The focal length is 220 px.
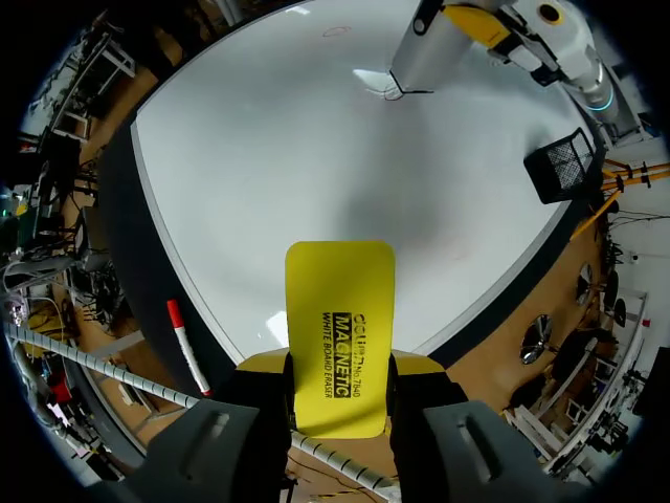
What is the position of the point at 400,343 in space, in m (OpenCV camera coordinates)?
(0.065, 0.094, 0.222)

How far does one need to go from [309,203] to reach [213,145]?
15.0cm

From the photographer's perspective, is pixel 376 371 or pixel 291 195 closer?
pixel 376 371

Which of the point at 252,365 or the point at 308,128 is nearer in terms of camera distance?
the point at 252,365

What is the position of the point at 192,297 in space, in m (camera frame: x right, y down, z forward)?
(-0.180, 0.049, 0.221)

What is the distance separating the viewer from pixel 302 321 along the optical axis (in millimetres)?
91

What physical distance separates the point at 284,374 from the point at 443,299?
0.194m

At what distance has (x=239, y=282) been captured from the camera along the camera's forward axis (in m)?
0.219

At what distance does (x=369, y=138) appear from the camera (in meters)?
0.210

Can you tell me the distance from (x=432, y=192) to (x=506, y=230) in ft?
0.363

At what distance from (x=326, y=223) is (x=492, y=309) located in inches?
8.85

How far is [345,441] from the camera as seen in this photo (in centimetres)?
24.8

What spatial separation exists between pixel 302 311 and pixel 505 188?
0.275 m

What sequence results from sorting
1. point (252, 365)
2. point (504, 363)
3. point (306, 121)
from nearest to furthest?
point (252, 365) → point (306, 121) → point (504, 363)

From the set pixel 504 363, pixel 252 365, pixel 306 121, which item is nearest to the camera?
pixel 252 365

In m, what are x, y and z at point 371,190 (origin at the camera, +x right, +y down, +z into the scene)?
(0.031, -0.067, 0.213)

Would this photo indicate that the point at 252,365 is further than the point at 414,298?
No

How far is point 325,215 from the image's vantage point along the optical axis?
215mm

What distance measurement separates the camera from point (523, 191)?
0.688 ft

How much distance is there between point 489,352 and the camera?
234 mm

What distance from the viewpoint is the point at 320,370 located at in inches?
3.53

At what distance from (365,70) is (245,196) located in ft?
0.712

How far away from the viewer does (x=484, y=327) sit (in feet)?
0.733
